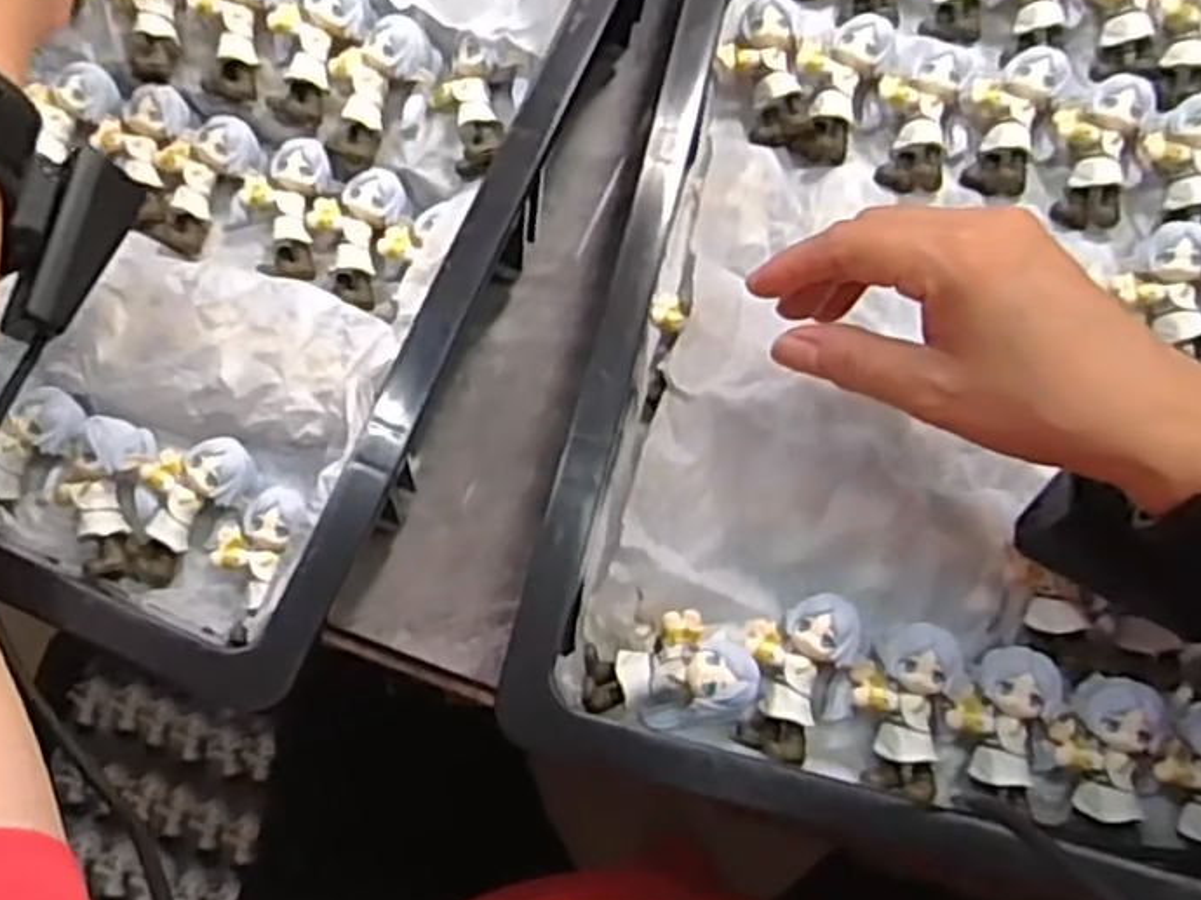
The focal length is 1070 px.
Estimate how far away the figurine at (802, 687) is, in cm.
39.8
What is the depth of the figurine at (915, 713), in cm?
39.5
